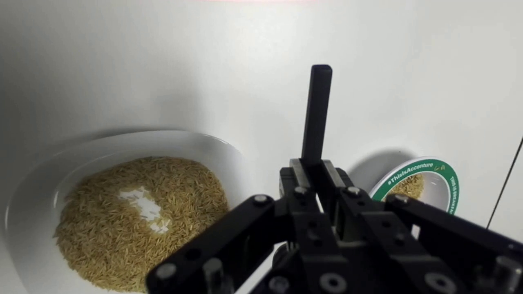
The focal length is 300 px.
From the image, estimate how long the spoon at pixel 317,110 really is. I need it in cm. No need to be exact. 6 cm
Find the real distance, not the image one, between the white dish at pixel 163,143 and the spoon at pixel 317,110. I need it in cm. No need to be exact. 17 cm
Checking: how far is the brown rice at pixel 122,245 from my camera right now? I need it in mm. 289 mm
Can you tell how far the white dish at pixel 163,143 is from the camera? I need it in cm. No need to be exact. 28 cm
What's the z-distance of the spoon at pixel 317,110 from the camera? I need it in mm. 159 mm
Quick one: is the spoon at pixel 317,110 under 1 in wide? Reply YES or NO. YES
